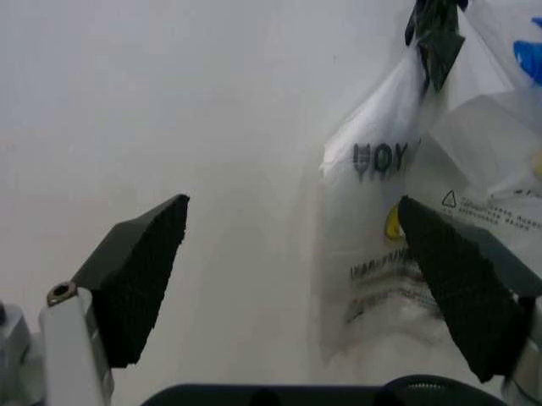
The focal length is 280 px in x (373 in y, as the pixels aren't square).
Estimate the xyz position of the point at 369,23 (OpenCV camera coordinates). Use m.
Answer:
(0.147, -0.202, 0.404)

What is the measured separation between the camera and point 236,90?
0.415 metres

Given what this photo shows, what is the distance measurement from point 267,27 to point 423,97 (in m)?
0.243

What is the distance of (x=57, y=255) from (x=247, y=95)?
37.9 cm

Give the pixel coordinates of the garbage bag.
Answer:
(364, 216)

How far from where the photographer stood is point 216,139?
1.409ft

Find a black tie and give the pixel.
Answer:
(435, 38)

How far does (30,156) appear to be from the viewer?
42.1 cm

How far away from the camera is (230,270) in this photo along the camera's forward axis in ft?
1.567

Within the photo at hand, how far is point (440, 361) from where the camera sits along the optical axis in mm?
483

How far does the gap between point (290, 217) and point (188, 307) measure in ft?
0.722

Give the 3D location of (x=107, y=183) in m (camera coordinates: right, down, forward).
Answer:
(-0.260, -0.026, 0.436)

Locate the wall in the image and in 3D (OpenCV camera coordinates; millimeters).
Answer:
(170, 111), at (-152, -107, 416)

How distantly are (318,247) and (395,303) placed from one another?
0.565 feet

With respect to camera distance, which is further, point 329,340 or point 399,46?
point 329,340

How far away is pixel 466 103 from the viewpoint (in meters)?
0.420

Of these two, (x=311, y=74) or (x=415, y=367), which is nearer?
(x=311, y=74)

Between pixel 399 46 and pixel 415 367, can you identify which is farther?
pixel 415 367

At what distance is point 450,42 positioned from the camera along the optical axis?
1.262ft

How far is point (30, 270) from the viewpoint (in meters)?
0.462
